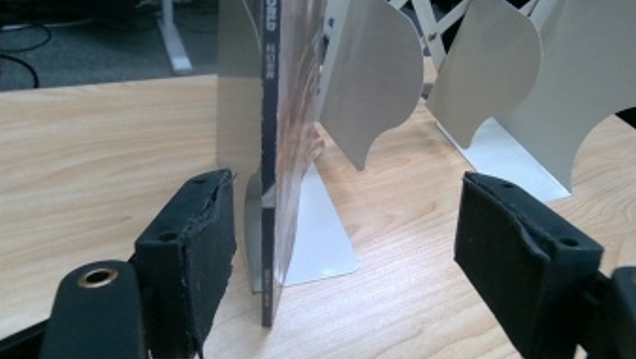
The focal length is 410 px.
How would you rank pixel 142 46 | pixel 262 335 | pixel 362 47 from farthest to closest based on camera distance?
pixel 142 46 → pixel 362 47 → pixel 262 335

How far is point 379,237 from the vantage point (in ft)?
1.09

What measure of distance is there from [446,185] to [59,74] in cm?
151.2

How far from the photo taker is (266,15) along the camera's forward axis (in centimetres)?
12.1

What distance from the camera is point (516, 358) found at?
11.11 inches

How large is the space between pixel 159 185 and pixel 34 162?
98mm

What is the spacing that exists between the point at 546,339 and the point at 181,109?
380 mm

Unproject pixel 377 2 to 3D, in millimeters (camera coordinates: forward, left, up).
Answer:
(283, -41, 123)

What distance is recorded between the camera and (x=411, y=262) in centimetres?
32.1

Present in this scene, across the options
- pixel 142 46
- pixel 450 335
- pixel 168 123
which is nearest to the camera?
pixel 450 335

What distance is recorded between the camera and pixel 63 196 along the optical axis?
298 millimetres

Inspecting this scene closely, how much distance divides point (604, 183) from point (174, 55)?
150.0cm

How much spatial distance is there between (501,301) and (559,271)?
1.6cm

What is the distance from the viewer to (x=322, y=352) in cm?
25.8

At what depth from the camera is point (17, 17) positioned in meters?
1.62

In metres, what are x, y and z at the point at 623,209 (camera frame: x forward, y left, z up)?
(0.423, -0.312, -0.031)

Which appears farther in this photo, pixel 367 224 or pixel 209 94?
pixel 209 94

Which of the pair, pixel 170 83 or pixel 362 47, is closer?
pixel 362 47

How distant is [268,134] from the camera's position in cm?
14.8

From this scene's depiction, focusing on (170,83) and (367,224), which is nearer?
(367,224)

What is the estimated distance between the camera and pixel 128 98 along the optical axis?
392mm

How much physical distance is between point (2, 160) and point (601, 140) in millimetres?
632

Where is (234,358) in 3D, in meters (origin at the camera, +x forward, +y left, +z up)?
(0.244, 0.051, -0.108)
